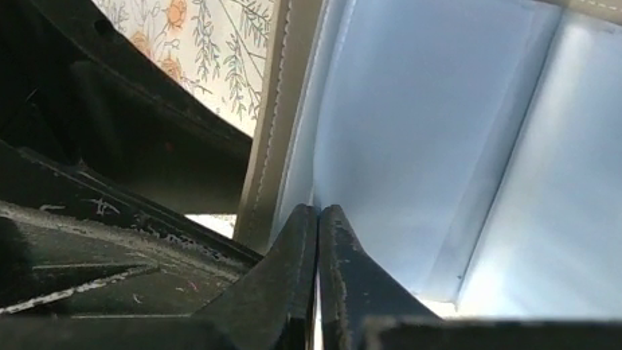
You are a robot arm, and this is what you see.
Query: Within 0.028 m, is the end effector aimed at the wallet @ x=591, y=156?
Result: no
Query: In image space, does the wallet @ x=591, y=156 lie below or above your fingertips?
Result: above
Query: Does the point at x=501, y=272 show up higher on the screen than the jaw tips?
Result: no
